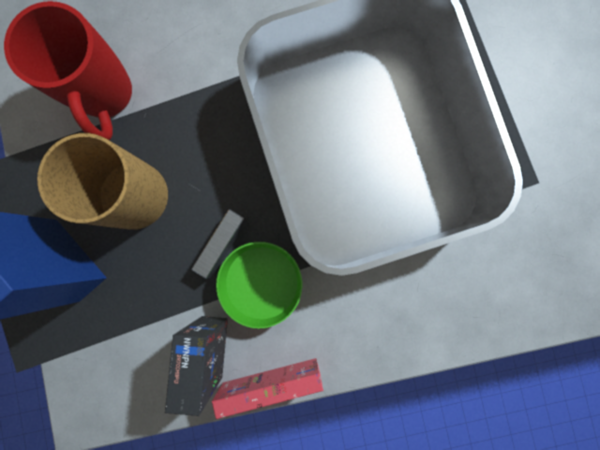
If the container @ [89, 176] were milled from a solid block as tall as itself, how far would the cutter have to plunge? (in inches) 3.8
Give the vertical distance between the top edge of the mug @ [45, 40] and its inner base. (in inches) 3.7
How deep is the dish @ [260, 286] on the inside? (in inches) 0.9
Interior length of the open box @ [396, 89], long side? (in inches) 8.5
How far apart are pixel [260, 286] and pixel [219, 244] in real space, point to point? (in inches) 2.3
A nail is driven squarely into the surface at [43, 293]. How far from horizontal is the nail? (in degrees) 0
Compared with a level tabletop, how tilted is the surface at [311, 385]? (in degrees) 0
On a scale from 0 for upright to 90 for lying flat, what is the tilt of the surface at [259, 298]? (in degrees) 90
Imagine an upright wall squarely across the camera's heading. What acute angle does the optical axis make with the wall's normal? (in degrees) 86
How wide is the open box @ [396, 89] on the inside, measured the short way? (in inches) 7.3
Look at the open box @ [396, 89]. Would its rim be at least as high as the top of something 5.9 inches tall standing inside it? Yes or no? no
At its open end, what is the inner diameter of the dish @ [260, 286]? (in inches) 3.0
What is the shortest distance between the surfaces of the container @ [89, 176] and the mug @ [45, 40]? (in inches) 0.4
